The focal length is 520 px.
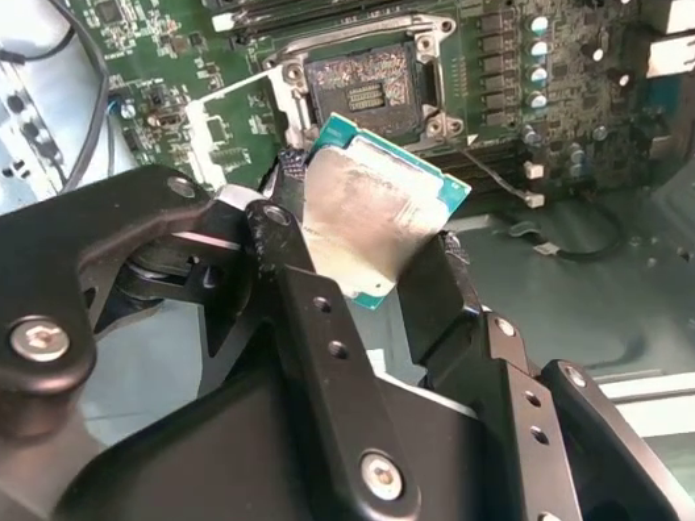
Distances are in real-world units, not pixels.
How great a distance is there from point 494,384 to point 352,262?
67mm

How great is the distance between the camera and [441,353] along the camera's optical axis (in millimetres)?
125

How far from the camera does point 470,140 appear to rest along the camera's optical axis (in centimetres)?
30.6

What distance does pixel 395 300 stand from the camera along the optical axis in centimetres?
28.8

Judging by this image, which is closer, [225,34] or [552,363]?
[552,363]

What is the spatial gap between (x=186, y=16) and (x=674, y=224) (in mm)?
266

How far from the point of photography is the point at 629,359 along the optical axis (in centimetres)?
23.1

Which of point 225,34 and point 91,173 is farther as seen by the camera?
point 91,173

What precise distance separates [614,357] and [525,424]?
17.4 centimetres

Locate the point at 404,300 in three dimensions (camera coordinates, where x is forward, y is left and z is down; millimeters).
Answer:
(150, -16, 11)

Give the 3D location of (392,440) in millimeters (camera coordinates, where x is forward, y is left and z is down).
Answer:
(69, -6, 23)

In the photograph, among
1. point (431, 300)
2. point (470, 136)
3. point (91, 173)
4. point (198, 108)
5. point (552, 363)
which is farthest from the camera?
point (91, 173)

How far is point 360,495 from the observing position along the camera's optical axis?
5.9 centimetres

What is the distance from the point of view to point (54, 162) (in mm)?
322

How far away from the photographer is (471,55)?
0.277m

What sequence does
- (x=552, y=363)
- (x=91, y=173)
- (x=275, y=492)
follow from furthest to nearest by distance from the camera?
(x=91, y=173) > (x=552, y=363) > (x=275, y=492)

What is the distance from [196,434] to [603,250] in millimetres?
275

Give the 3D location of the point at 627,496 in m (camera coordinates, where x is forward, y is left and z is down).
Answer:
(0.092, -0.048, 0.041)

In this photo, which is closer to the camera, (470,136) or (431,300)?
(431,300)

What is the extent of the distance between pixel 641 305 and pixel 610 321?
18mm

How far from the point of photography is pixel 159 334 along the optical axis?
308 millimetres

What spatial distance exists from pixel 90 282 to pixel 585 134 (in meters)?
0.297

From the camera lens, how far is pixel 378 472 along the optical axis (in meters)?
0.063
